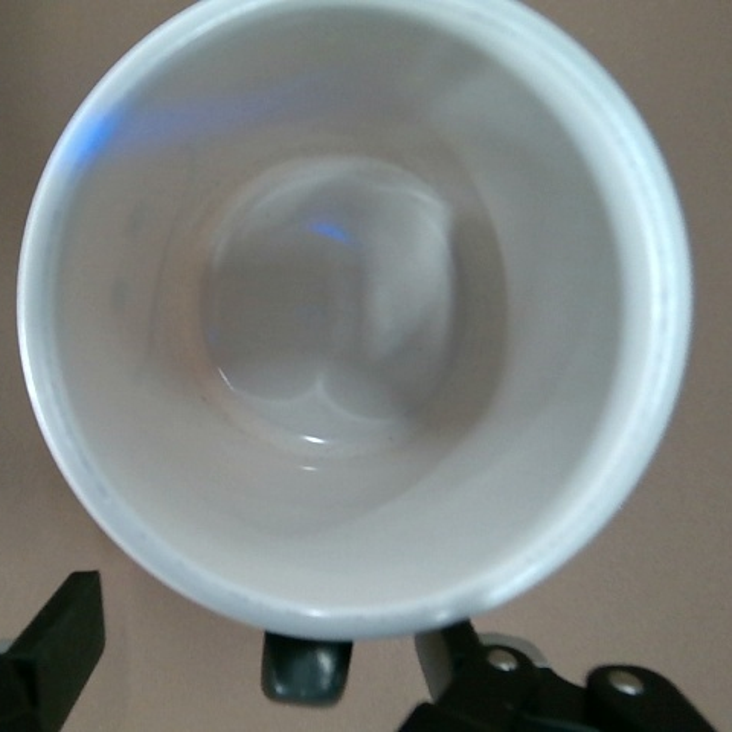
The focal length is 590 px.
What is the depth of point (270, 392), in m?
0.165
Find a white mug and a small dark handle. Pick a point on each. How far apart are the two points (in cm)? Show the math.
White mug: at (357, 270), depth ≈ 16.1 cm
Small dark handle: at (302, 671), depth ≈ 10.6 cm
Gap across the image ≈ 8.3 cm
Depth gap = 16.1 - 10.6 = 5.5 cm
Straight-line distance = sqrt(gap across the image^2 + depth gap^2) = sqrt(8.3^2 + 5.5^2) = 10.0 cm
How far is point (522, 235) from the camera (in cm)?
12.3
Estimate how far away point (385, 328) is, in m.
0.162
